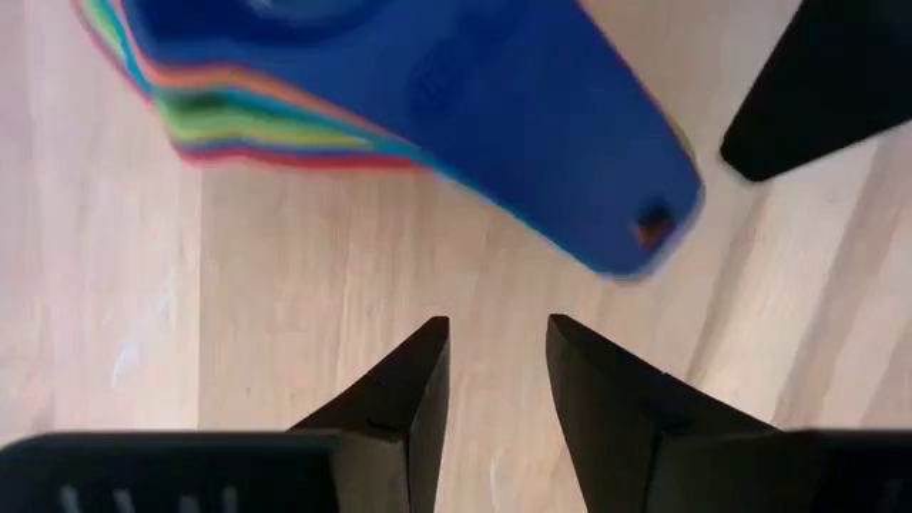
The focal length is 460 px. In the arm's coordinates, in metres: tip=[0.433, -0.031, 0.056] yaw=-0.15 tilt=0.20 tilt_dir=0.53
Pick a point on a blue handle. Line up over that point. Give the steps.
Blue handle: at (572, 157)
Spot straight below the gripper: (464, 280)
Offset right in the picture ≈ 0.011 m
Offset up in the picture ≈ 0.043 m
Picture right, in the arm's axes = (cos(yaw), sin(yaw)) = (cos(-0.15), sin(-0.15)) = (0.989, -0.149)
Picture up, in the arm's axes = (-sin(yaw), cos(yaw)) = (0.149, 0.989)
Move = offset right × picture right + offset up × picture up = 0.011 × (0.989, -0.149) + 0.043 × (0.149, 0.989) = (0.017, 0.041) m
Target = tip + move = (0.433, -0.031) + (0.017, 0.041) = (0.450, 0.010) m
Distance to move = √(0.017² + 0.041²) = 0.044 m
Lined up to begin with (within 0.02 m)? 0.044 ≥ 0.02, so no
